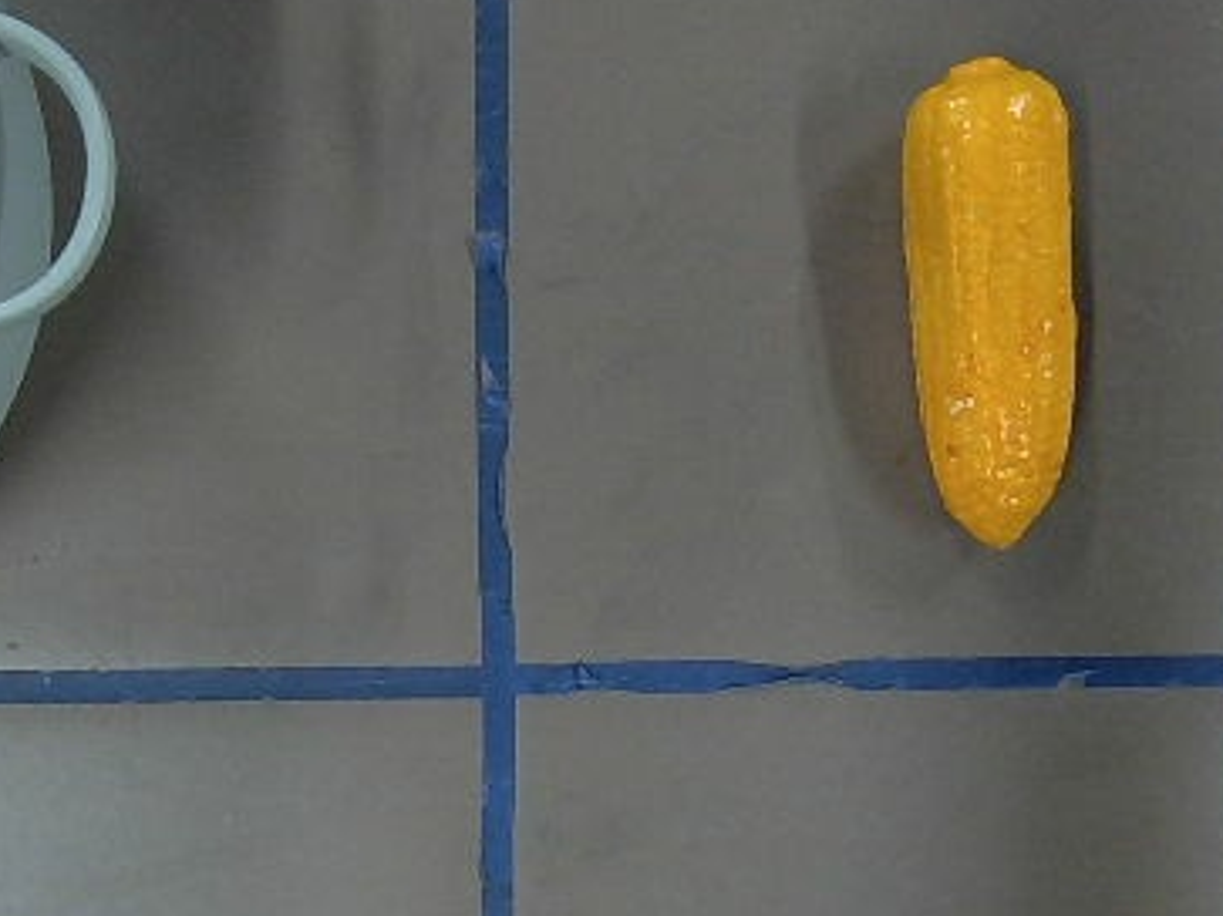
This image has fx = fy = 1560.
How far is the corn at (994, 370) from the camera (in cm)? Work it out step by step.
Physical size ≈ 13.7 cm
Endpoints: (980, 62), (1003, 546)
Size in the image = sqrt((1003 - 980)^2 + (546 - 62)^2) = 485 px
Depth = focal length * physical size / size in the image = 1560 * 13.7 / 485 = 44.1 cm
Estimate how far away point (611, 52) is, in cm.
46.7
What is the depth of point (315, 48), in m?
0.464
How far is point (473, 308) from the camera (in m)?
0.470
